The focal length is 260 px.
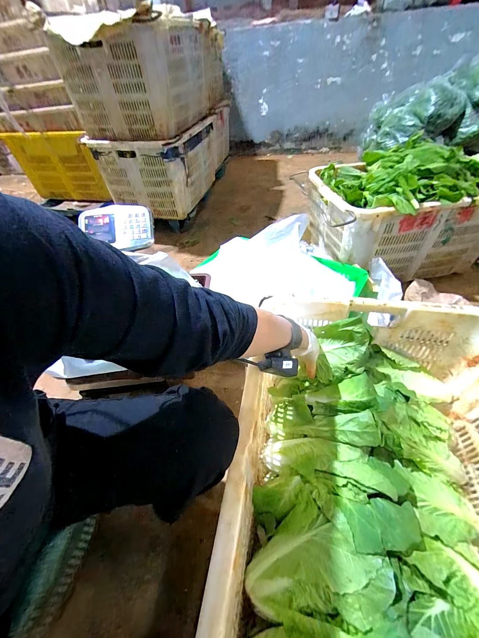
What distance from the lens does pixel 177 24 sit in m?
1.035

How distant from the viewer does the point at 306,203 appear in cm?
177.7

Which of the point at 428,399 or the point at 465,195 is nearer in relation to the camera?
the point at 428,399

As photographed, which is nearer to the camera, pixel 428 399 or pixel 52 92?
pixel 428 399

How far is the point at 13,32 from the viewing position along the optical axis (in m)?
1.043

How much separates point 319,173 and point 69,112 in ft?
4.077

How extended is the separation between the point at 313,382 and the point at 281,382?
0.327ft

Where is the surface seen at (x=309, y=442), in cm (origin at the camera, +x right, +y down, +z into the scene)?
(14.0, 24.7, 51.3)

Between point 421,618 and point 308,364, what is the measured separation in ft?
1.281

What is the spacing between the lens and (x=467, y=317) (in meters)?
0.498

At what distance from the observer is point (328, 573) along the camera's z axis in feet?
1.205

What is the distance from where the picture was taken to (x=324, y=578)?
366mm

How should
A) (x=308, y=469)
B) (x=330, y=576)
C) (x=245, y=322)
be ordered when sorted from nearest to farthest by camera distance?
(x=245, y=322)
(x=330, y=576)
(x=308, y=469)

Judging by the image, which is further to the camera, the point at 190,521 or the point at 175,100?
the point at 175,100

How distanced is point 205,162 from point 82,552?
1.575 metres

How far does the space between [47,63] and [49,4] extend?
0.184 m

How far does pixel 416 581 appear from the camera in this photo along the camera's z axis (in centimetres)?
39.9

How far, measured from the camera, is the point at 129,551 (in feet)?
1.830

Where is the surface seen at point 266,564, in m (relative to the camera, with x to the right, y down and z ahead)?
(0.042, 0.383, 0.400)

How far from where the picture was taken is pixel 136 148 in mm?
1082

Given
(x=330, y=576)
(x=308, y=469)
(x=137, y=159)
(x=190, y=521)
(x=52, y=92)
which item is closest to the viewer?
(x=330, y=576)

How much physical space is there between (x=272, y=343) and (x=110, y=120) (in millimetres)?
1280

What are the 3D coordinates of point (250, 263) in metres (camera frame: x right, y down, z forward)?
(0.042, -0.215, 0.984)
